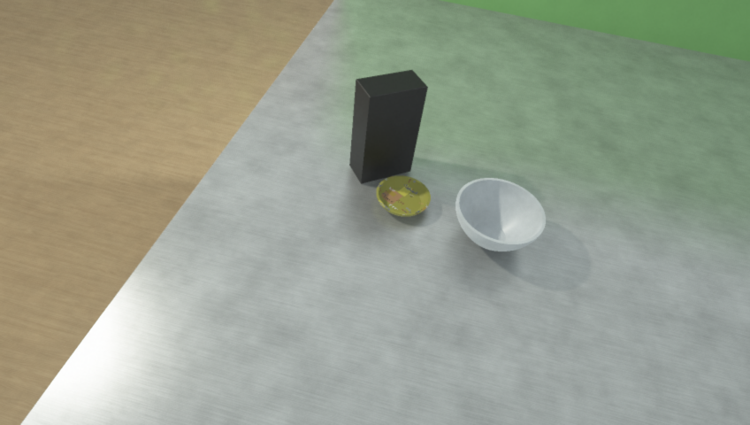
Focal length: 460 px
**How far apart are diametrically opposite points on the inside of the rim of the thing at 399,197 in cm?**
7

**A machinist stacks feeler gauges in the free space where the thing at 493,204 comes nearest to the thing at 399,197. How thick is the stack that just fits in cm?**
4

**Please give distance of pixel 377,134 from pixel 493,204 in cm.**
19

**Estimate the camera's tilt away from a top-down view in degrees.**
43

